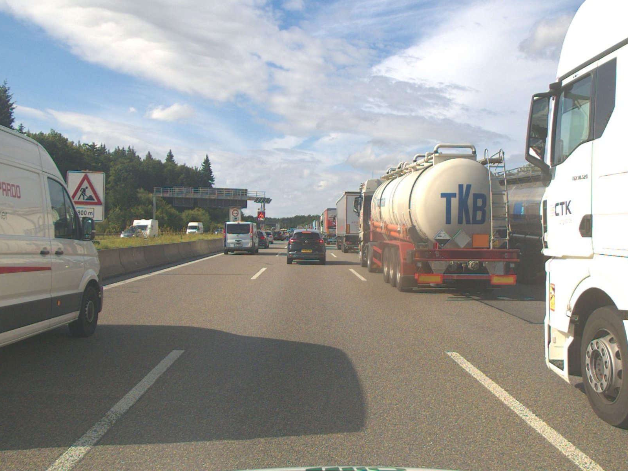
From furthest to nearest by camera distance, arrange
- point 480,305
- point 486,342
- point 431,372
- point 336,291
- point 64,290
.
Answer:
point 336,291 > point 480,305 > point 486,342 > point 64,290 > point 431,372

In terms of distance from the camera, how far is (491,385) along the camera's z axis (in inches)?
250

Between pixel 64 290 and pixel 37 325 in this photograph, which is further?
pixel 64 290

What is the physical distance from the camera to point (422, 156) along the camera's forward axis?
18387mm

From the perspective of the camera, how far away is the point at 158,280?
1932 cm

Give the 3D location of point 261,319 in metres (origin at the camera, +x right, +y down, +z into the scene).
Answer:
(-0.91, 1.39, 11.00)

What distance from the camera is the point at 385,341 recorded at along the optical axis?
29.3 ft

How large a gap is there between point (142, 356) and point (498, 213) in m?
9.61

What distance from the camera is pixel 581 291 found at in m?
5.74

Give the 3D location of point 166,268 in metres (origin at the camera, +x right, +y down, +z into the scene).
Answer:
(-5.89, 1.24, 25.39)

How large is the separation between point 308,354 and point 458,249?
7.22 metres

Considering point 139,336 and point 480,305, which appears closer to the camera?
point 139,336

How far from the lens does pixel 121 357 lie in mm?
7701

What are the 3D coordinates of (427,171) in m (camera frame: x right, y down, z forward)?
(2.82, -1.52, 15.70)

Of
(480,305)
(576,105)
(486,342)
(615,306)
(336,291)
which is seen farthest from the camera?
(336,291)

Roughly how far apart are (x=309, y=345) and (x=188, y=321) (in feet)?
9.79

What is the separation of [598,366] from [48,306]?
5.90 m

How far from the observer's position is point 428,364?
7415mm

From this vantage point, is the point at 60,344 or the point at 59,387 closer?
the point at 59,387

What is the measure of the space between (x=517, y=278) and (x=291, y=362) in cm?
845

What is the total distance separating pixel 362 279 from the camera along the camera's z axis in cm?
1977

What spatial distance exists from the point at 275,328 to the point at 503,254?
21.6 feet

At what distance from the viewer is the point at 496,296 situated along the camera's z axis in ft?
48.7
